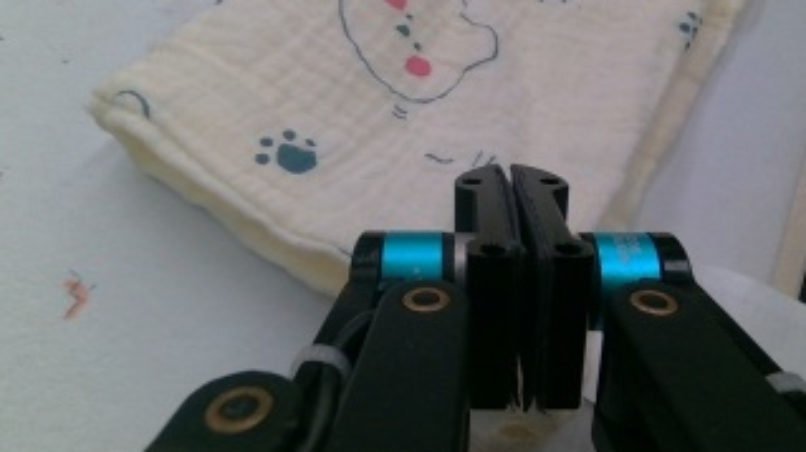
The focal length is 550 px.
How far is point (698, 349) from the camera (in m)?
0.062
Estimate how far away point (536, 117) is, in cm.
15.8
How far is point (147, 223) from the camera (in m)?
0.147
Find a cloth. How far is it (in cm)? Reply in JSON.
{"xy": [486, 26], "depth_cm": 18.1}
